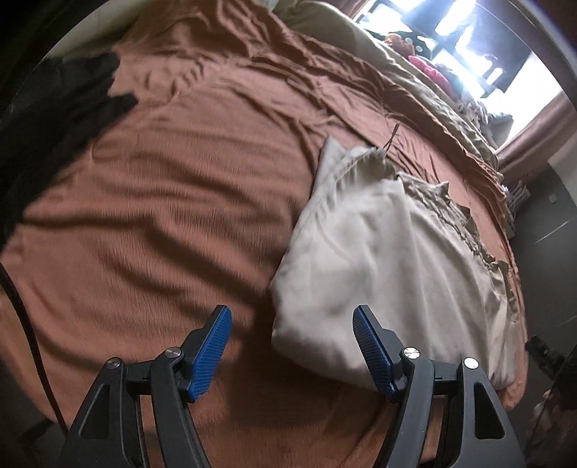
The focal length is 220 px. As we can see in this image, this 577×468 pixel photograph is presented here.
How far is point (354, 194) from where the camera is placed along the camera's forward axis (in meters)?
0.240

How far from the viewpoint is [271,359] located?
14.0 cm

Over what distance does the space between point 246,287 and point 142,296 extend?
0.248 feet

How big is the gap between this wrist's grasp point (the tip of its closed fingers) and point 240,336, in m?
0.042

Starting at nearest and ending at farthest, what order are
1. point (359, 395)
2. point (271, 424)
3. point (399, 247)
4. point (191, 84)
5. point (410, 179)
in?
point (271, 424), point (359, 395), point (399, 247), point (191, 84), point (410, 179)

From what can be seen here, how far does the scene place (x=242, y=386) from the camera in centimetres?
12.3

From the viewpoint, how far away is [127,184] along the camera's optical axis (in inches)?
5.85

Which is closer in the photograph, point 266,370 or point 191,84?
point 266,370

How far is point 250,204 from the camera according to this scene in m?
0.190

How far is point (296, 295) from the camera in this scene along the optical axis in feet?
0.452

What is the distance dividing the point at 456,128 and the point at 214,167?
44.15 inches

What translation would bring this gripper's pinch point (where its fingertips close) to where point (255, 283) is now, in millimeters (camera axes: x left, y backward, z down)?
(24, -31, -10)

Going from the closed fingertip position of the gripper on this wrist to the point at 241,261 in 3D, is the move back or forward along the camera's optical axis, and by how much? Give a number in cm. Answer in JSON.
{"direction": "forward", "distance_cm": 3.3}

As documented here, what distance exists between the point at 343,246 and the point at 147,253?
0.156 meters

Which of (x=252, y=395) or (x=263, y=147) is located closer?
(x=252, y=395)

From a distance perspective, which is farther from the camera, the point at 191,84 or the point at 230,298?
the point at 191,84

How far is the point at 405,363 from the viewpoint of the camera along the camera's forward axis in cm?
6.7

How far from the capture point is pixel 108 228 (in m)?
0.128

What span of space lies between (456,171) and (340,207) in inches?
28.81

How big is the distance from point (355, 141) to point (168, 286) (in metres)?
0.359

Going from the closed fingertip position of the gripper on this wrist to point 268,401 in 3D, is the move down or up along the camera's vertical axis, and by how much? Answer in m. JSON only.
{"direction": "down", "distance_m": 0.069}

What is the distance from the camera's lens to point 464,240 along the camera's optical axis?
1.068ft

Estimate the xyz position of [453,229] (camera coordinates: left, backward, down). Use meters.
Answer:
(-0.285, -0.308, -0.034)

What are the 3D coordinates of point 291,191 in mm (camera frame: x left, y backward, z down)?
(-2, -218, -58)

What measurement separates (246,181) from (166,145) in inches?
3.75

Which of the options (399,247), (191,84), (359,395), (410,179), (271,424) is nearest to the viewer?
(271,424)

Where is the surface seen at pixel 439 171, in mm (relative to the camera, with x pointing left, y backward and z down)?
(-421, -490, -218)
